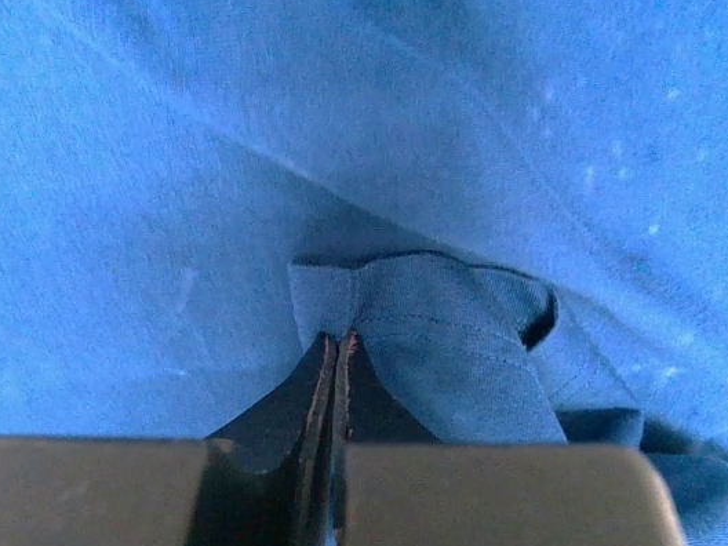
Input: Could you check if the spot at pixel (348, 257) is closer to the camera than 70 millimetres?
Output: Nope.
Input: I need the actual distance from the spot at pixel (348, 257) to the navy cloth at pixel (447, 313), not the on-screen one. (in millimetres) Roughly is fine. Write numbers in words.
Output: Thirty millimetres.
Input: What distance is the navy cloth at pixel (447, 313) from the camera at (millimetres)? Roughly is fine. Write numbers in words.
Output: One hundred thirty-seven millimetres.
